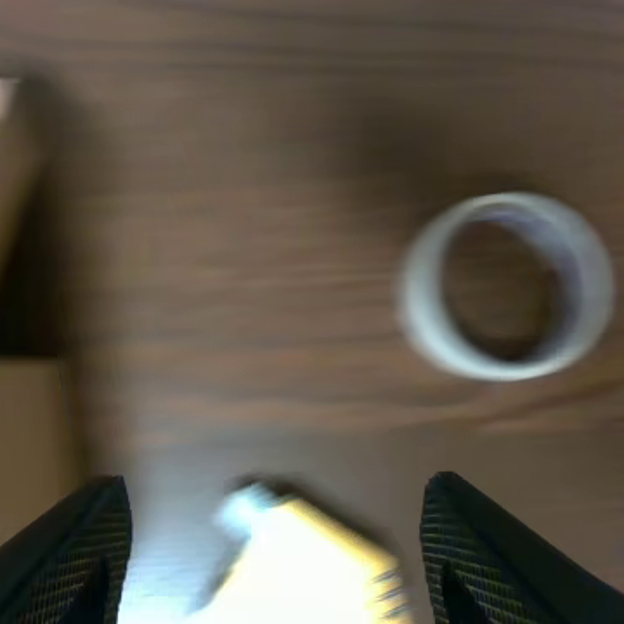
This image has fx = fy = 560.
Along the gripper's pointing direction, the white roll at column 553, row 231 lies ahead of the fingertips by 204 millimeters.
Relative to my fingers, the white roll at column 553, row 231 is on my right.
